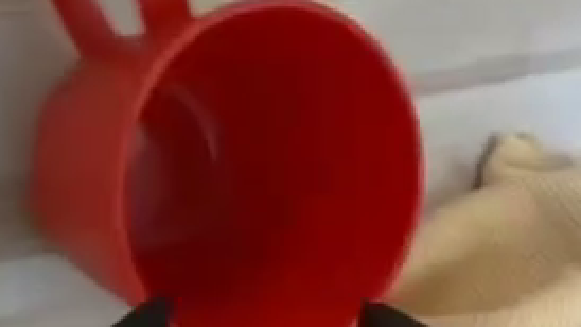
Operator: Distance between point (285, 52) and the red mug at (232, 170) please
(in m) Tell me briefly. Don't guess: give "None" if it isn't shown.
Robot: About 0.061 m.
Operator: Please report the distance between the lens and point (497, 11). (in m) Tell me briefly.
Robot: Looks like 0.348 m.
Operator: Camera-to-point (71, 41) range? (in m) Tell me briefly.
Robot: Its depth is about 0.230 m.
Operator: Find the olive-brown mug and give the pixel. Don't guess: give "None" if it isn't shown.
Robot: None
